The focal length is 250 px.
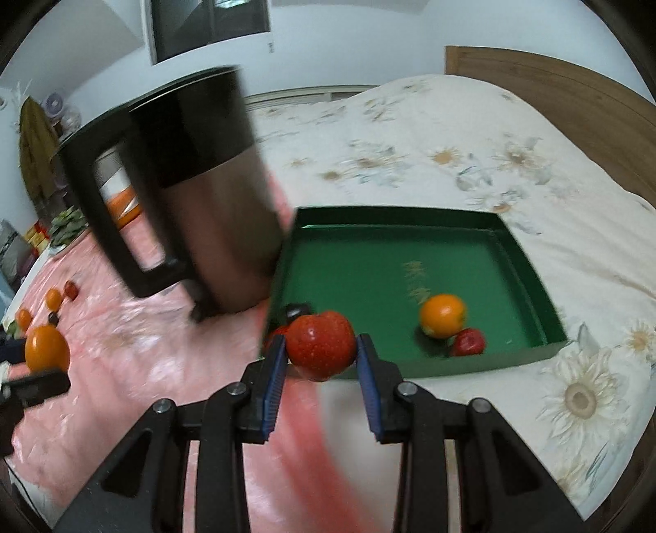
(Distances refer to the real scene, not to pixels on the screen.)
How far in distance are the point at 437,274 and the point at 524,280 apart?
123mm

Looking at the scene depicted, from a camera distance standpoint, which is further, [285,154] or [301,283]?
[285,154]

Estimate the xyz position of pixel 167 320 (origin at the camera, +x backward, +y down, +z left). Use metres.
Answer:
(-0.247, 0.053, 0.176)

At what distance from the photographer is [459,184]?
1.368ft

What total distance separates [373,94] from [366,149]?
1.912 ft

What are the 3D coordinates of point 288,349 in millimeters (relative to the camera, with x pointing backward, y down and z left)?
(-109, 34, 15)

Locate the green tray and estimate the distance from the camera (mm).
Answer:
[529,267], 229 mm

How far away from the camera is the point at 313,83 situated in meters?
1.47

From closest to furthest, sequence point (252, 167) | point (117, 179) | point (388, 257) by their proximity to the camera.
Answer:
point (252, 167) → point (388, 257) → point (117, 179)

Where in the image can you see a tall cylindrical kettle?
(193, 193)

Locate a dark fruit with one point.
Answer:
(296,310)

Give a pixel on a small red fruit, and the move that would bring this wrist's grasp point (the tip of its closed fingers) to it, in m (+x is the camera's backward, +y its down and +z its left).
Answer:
(468, 341), offset (-0.050, 0.019, -0.122)

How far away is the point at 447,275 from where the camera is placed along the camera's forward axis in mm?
266

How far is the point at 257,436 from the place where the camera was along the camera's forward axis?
0.204 ft

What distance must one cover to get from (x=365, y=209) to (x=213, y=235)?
202mm

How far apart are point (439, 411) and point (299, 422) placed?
13.1 cm

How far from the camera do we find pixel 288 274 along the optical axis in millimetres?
279

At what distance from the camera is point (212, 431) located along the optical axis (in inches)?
2.21

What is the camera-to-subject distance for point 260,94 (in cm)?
148.1

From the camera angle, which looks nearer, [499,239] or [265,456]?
[265,456]

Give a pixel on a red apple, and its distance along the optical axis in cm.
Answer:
(321,345), 10.3 cm

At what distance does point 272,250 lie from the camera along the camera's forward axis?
26.1 centimetres
